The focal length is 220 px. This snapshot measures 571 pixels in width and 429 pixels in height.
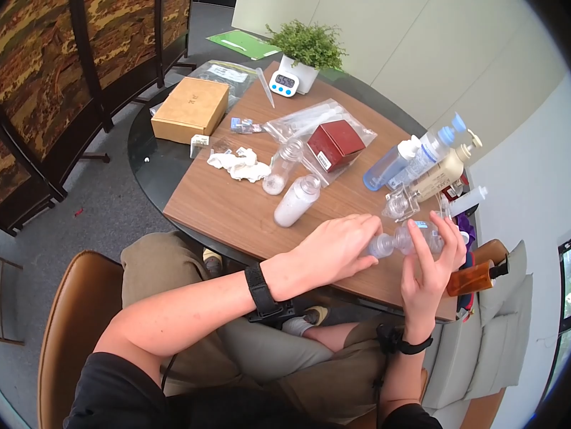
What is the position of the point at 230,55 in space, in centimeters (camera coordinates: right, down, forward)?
(-48.7, -152.0, 163.5)

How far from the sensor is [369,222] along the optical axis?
293mm

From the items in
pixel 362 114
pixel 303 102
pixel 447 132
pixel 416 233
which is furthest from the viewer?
pixel 362 114

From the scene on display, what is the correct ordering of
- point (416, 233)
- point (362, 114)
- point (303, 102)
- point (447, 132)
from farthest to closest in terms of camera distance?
point (362, 114), point (303, 102), point (447, 132), point (416, 233)

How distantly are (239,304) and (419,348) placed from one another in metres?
0.31

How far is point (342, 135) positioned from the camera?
0.40 metres

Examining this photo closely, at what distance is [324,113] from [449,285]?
550mm

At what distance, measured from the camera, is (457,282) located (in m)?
0.44

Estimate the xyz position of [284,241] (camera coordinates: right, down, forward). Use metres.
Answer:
(-0.002, 0.044, 0.354)

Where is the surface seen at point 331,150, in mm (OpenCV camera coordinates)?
(100, -136, 447)

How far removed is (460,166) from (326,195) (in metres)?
0.33

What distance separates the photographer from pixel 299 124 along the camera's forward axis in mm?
452

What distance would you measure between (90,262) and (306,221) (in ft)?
1.30

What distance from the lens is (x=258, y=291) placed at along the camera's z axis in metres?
0.24

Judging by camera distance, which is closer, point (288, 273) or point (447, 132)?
point (288, 273)

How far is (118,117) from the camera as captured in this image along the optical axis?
987 mm

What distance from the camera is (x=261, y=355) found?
1.688 ft

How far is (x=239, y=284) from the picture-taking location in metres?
0.26

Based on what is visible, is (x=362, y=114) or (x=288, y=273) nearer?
(x=288, y=273)

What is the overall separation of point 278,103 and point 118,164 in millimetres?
981

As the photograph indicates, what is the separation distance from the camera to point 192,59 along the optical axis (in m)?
1.46

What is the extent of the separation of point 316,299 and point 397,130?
2.531 ft

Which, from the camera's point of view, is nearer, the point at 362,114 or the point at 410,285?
the point at 410,285
